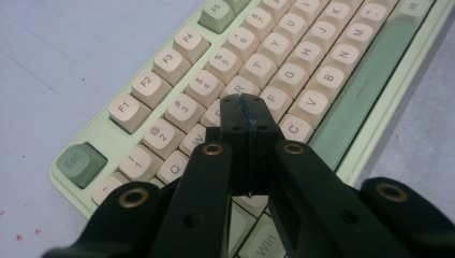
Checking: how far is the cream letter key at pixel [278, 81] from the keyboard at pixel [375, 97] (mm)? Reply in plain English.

The distance from the cream letter key at pixel [278, 81] to the keyboard at pixel [375, 97] is 53 mm.

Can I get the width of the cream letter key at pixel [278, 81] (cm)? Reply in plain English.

Measured across, the cream letter key at pixel [278, 81] comes to 1.6 cm.

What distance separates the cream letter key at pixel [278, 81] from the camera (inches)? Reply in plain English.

The camera sees the cream letter key at pixel [278, 81] at a depth of 5.2 in.

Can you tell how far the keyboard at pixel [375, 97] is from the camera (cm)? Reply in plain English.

Seen from the camera, the keyboard at pixel [375, 97] lies at a depth of 12.7 cm.

